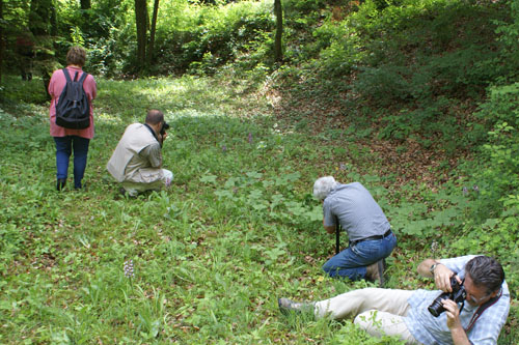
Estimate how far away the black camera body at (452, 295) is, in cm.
320.9
